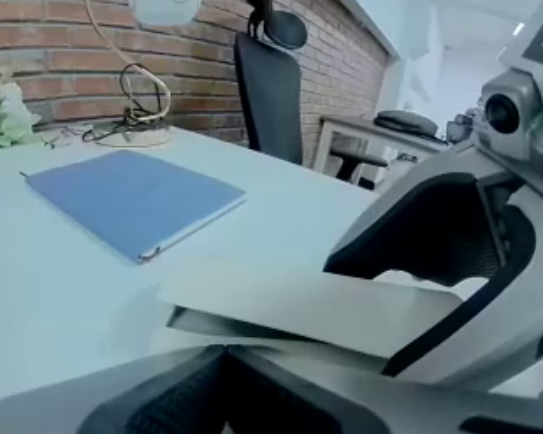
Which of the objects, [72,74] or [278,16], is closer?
[72,74]

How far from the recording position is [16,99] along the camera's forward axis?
31.7 centimetres

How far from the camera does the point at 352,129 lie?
158.8cm

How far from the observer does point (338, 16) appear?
4.503 feet

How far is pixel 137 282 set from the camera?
0.491ft

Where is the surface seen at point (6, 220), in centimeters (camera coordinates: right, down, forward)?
(-23.1, 0.3, 16.3)

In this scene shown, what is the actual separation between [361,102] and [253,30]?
171.7 centimetres

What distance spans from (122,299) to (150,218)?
8.7cm

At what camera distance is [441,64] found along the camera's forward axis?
3220mm

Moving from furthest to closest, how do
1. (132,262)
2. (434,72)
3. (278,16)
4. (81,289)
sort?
1. (434,72)
2. (278,16)
3. (132,262)
4. (81,289)

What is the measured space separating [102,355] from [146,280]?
5.8 cm

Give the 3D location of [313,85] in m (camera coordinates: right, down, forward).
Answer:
(0.258, -0.759, 1.449)

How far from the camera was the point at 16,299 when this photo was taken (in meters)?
0.108

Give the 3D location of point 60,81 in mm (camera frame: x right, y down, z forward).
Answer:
(-480, -324, 457)

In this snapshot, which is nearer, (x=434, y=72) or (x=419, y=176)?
(x=419, y=176)

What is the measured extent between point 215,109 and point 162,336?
0.926 metres

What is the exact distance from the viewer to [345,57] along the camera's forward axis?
1.649m

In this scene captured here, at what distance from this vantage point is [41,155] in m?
0.307

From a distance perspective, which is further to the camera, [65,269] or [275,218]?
[275,218]

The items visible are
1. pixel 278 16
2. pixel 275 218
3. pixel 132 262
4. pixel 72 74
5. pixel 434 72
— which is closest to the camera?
pixel 132 262

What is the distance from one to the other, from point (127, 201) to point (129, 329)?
0.142 m

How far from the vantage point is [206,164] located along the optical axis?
37.7 cm

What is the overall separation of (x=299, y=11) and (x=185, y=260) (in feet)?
4.492
